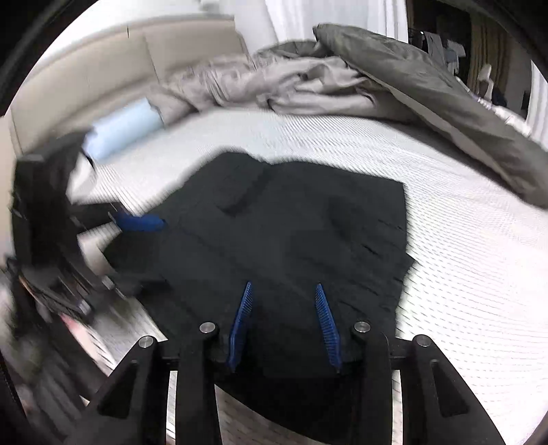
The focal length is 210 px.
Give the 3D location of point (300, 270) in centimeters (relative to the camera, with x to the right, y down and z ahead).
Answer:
(1.6, 2.8, 15.6)

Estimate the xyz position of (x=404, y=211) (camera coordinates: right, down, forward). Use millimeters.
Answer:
(148, -25, 217)

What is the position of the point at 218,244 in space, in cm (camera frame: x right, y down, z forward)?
(-5.4, 1.0, 18.0)

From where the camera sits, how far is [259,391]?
0.322 ft

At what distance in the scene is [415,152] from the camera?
0.34 m

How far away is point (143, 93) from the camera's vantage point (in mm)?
812

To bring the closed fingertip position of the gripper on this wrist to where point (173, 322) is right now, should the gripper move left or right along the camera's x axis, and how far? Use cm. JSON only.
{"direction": "left", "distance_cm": 8.2}

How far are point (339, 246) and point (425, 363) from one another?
0.13 meters

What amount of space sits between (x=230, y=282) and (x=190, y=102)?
843 millimetres

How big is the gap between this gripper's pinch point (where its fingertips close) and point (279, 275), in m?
0.03

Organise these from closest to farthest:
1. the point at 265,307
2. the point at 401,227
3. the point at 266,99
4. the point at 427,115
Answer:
the point at 265,307 → the point at 401,227 → the point at 427,115 → the point at 266,99

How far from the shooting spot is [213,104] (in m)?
0.71

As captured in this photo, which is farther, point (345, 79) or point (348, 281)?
point (345, 79)

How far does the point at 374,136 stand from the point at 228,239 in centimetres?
40.7

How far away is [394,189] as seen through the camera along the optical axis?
243 mm

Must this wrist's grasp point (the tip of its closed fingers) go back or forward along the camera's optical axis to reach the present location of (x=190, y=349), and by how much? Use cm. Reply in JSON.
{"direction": "back", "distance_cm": 6.9}

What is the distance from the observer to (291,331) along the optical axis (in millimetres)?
121

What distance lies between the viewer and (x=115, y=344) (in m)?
0.14

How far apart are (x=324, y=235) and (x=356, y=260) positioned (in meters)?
0.04

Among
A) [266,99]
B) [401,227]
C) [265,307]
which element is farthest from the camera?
[266,99]

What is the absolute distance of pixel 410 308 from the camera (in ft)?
0.48

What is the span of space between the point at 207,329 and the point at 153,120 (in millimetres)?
926

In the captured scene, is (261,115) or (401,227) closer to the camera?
(401,227)

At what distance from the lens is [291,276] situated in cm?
15.3

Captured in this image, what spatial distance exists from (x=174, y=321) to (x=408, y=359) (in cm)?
15.0

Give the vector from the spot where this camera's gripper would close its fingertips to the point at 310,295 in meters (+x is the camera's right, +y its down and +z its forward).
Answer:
(0.020, 0.007, 0.010)

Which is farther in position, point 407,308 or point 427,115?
point 427,115
